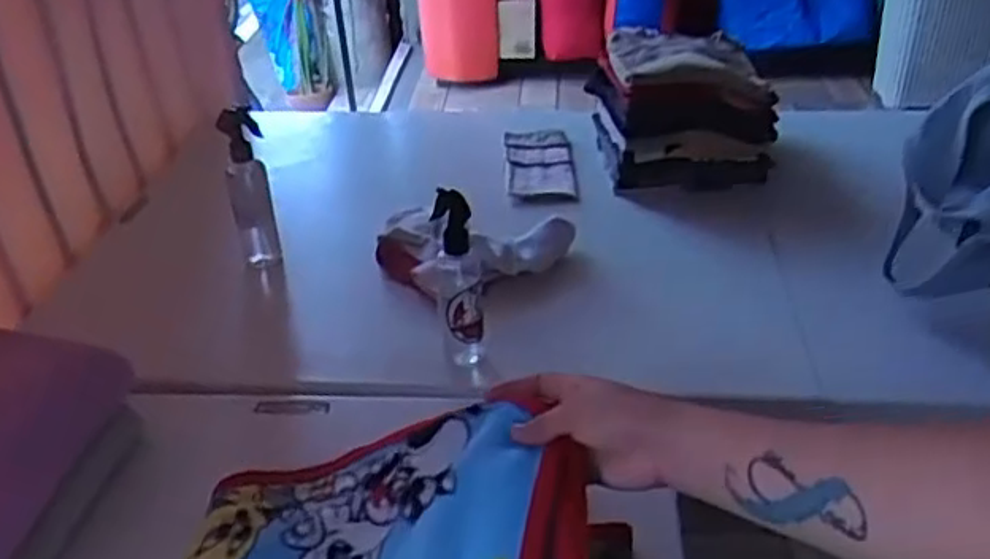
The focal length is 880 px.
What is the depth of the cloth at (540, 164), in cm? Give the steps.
Edges: (505, 164), (574, 164)
Real span: about 10.4 cm
Span in pixels = 574 - 505 = 69 px
Depth = focal length * real span / span in pixels = 880 * 10.4 / 69 = 132.6 cm
